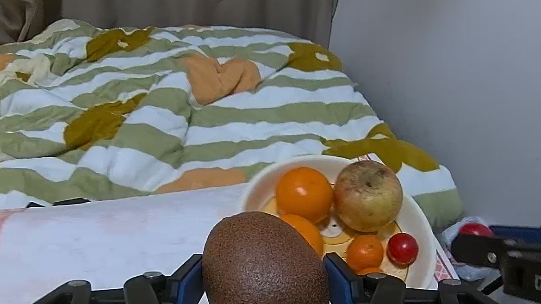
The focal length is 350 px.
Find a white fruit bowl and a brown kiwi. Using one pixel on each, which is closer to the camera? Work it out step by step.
White fruit bowl: at (410, 220), depth ≈ 34.9 cm
Brown kiwi: at (264, 277), depth ≈ 12.3 cm
Depths: 12.3 < 34.9
Answer: brown kiwi
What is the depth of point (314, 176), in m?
0.33
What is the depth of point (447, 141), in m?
0.82
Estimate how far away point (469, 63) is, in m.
0.70
